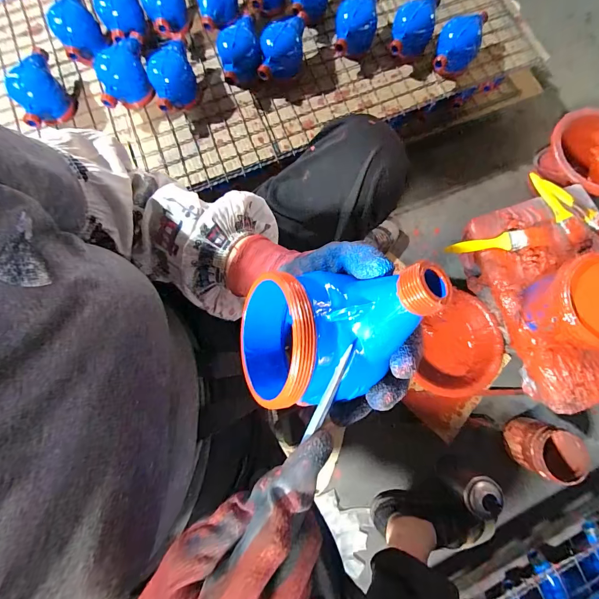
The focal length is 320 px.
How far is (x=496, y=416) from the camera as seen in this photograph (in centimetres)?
71.2

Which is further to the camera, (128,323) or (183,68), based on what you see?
(183,68)

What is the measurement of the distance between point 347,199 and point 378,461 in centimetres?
63.0

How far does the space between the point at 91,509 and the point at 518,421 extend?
77.6 centimetres

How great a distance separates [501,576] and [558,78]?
49.75 inches

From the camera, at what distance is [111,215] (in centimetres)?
27.9

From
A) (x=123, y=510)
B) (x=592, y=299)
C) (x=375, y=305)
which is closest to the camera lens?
(x=375, y=305)

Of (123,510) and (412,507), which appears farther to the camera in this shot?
(412,507)

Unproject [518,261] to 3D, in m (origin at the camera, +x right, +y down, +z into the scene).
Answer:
(0.417, -0.074, 0.577)

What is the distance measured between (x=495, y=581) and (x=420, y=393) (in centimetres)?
32.5

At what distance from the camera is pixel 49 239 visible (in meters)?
0.214

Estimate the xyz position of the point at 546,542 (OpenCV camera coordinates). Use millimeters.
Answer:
(447, 433, 579)

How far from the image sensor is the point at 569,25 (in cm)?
93.0

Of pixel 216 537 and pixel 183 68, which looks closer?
pixel 216 537

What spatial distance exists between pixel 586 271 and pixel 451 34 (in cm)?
51.3

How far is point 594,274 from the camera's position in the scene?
0.458m

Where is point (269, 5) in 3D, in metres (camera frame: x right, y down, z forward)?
(-0.060, -0.624, 0.653)

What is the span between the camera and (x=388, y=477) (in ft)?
2.358

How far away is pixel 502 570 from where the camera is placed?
1.896 feet

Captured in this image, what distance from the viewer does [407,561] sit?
47.4cm

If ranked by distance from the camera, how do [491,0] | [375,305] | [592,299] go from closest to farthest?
[375,305] → [592,299] → [491,0]

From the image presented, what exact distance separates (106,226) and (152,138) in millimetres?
485

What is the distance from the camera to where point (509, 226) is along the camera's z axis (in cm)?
59.2
